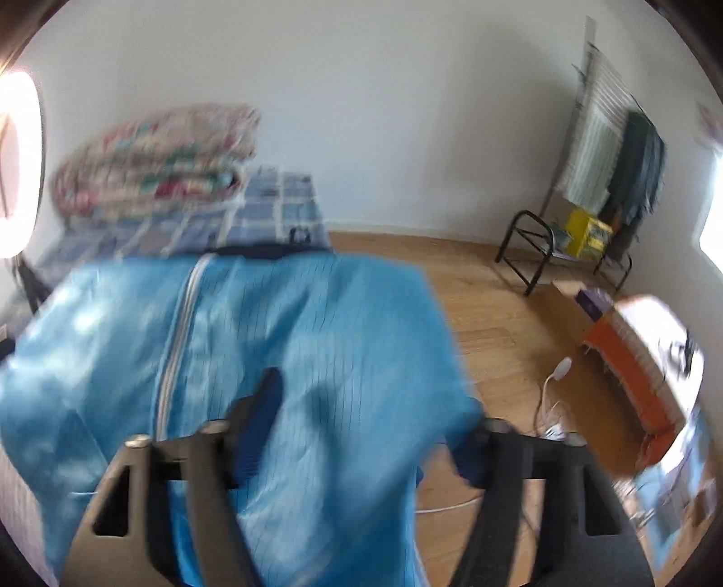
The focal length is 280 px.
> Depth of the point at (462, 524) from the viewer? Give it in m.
0.470 metres
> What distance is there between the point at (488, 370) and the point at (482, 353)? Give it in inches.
3.3 inches
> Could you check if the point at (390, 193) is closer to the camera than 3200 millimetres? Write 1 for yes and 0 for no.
1
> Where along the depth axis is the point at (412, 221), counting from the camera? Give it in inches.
63.6 inches
